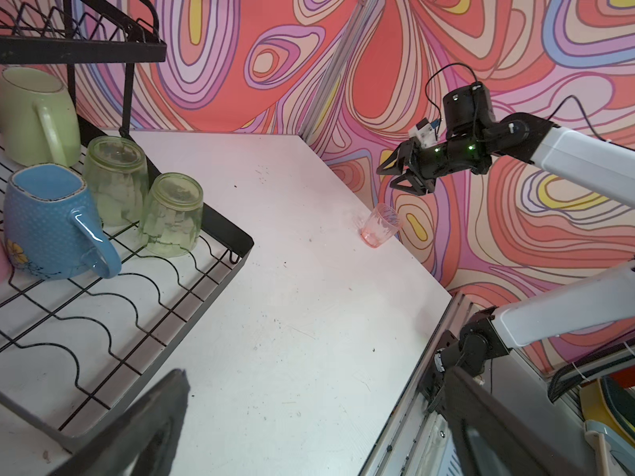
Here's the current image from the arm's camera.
Q1. Under 100cm from the camera, the spot at pixel (504, 388)? (Y/N)
A1. Y.

Q2. Measure the spot at pixel (504, 388) to the spot at pixel (246, 324), straight line.
A2. 58.7cm.

Q3. Guess how far the spot at pixel (278, 74) is from the lens.
A3. 76.0cm.

Q4. please estimate depth for the spot at pixel (191, 295)
A4. 37.6cm.

Q5. depth of the spot at pixel (498, 316)
A5. 44.9cm.

Q6. Straight-line distance, the spot at pixel (191, 295) to the spot at pixel (498, 316)?
A6. 48.9cm.

Q7. Please tell me whether the spot at pixel (246, 324) or the spot at pixel (158, 333) is farther from the camera.
A7. The spot at pixel (246, 324).

